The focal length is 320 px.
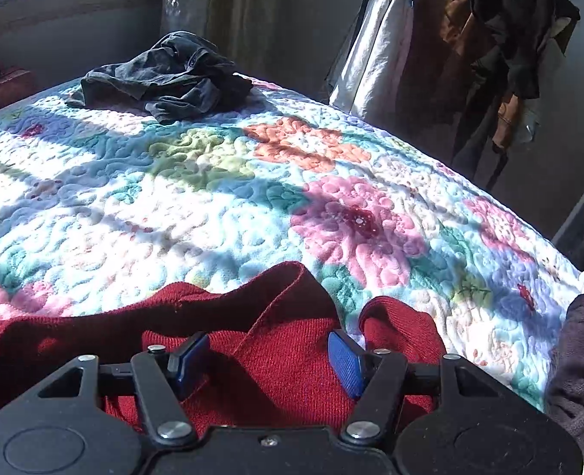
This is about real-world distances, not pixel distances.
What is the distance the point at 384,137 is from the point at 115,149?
0.451 metres

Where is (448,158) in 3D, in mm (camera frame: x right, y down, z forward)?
(423, -220, 781)

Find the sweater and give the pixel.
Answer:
(271, 353)

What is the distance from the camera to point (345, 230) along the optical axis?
326 mm

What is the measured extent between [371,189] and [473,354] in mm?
231

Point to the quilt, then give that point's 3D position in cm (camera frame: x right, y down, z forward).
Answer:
[185, 191], at (-11.4, -5.1, 33.2)

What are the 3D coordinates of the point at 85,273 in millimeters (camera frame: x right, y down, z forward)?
(-174, 27, 230)

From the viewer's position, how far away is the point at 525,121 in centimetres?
59.0

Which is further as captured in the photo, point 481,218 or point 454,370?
point 481,218

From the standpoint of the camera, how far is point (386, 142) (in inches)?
21.09

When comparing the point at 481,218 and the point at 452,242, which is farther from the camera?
the point at 481,218

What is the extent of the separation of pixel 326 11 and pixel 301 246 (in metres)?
1.030

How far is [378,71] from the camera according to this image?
69.3 cm

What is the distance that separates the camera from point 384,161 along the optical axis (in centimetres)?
47.0

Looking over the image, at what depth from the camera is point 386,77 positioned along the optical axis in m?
0.706

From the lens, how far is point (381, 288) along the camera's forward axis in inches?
11.00

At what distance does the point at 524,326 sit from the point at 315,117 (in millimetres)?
467

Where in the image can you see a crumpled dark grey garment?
[168,79]

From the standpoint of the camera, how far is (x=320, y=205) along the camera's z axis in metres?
0.345
